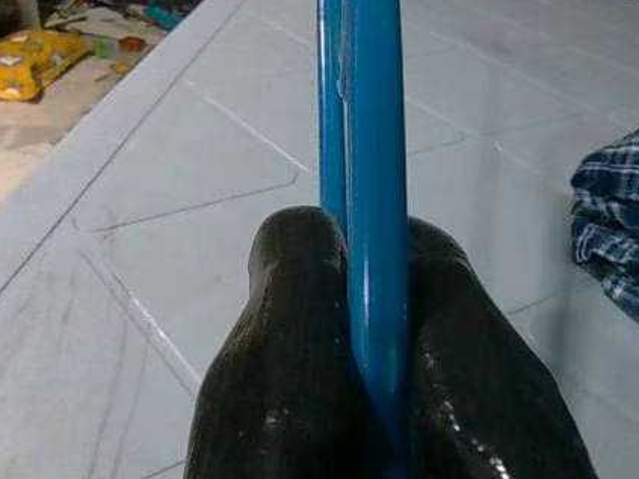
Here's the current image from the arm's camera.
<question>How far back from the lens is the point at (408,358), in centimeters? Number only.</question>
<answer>6.7</answer>
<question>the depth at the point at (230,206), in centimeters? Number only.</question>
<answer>32.3</answer>
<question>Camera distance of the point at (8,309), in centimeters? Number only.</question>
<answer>24.4</answer>
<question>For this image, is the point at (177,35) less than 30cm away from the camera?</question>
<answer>no</answer>
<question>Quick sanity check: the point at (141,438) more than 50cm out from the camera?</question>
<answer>no</answer>
